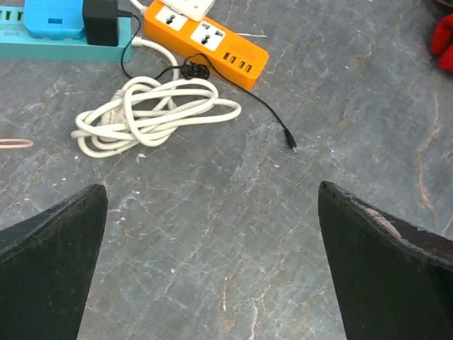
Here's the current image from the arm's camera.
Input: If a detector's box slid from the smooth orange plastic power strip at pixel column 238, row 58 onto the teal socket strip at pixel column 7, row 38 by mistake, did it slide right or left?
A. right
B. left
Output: B. left
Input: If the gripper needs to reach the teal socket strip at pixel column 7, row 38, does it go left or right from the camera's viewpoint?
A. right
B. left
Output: B. left
